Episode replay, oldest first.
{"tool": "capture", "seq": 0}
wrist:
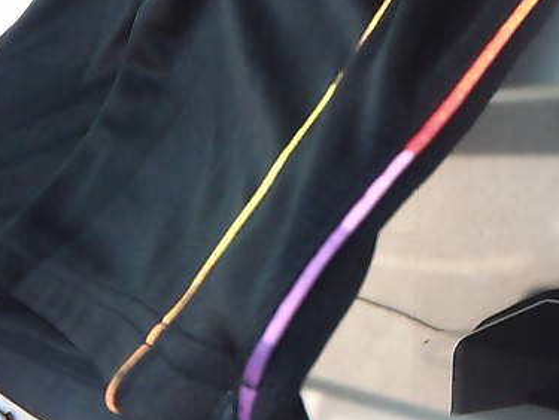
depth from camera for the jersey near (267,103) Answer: 302 millimeters
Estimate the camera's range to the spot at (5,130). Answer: 477 millimeters
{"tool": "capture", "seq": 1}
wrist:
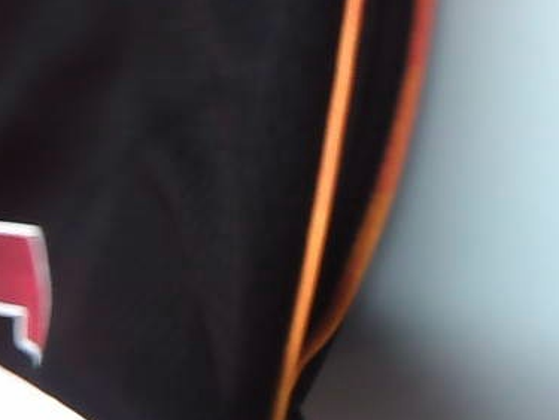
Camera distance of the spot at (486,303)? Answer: 118 millimeters
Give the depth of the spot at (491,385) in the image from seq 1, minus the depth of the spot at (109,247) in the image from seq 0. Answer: -252 millimeters
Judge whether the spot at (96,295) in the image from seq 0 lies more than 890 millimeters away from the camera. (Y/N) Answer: N
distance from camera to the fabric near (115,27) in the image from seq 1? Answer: 164 millimeters
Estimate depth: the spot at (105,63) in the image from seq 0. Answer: 432 millimeters
